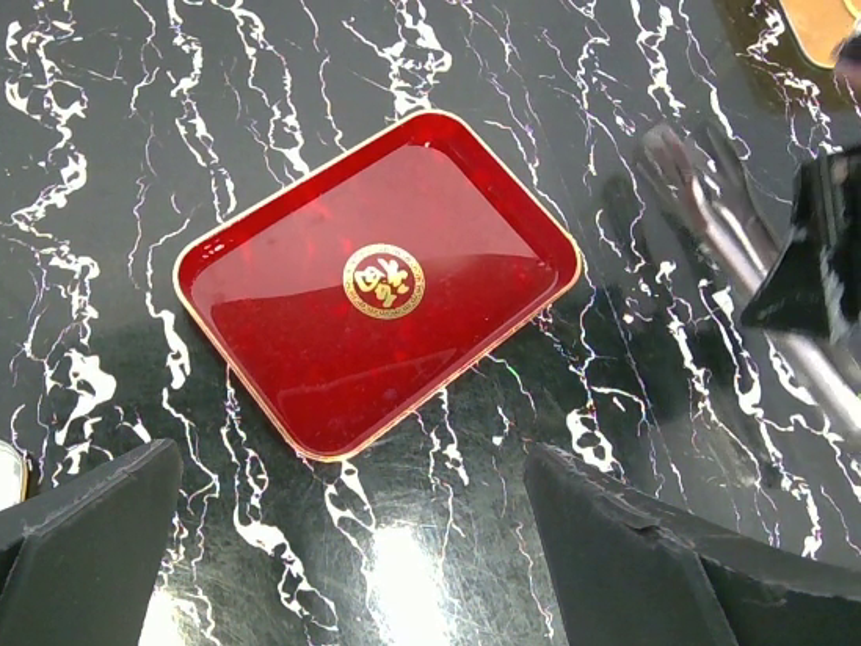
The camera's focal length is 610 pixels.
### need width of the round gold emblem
5.4cm

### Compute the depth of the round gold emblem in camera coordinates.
41.2cm

